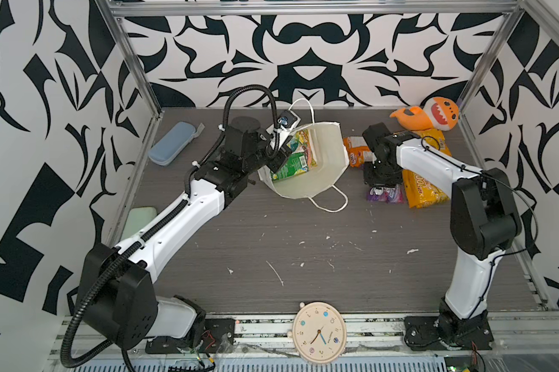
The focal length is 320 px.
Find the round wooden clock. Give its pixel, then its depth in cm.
(315, 323), 74.9 cm
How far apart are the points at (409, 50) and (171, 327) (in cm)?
103.5
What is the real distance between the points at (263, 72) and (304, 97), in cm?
18.9
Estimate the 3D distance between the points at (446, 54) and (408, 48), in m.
0.140
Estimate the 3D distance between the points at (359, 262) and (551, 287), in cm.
50.5
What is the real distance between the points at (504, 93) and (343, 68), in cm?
52.6
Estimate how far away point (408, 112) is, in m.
1.180
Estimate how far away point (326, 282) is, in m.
0.839
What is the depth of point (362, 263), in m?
0.874
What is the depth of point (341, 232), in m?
0.922
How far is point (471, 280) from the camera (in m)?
0.585
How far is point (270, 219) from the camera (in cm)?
95.2
